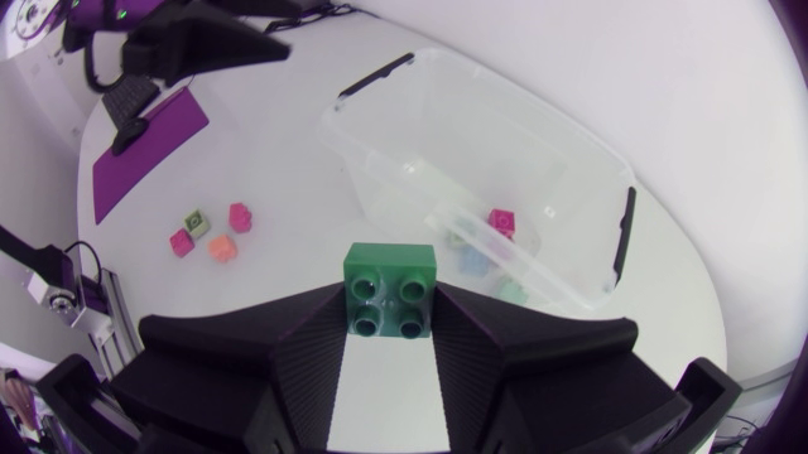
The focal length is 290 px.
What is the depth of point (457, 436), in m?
0.059
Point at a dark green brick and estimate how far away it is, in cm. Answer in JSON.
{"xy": [389, 289], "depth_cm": 9.6}
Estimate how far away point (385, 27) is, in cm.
68.4
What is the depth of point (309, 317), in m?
0.059
